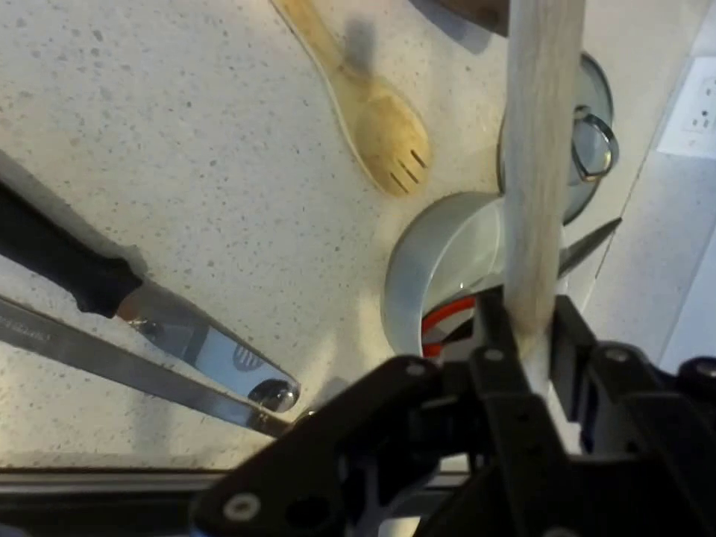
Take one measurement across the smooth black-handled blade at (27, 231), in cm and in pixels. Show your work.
True span ≈ 2.5 cm
Edges: (10, 258), (40, 212)
Apparent span = sqrt((40 - 10)^2 + (258 - 212)^2) = 55 px
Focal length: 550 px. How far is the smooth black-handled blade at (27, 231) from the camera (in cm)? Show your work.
Depth = focal length * true span / apparent span = 550 * 2.5 / 55 = 25.0 cm
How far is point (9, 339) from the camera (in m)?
0.283
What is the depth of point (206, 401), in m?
0.366
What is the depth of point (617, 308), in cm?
63.3
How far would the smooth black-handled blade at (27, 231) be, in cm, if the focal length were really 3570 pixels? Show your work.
Depth = focal length * true span / apparent span = 3570 * 2.5 / 55 = 162.3 cm
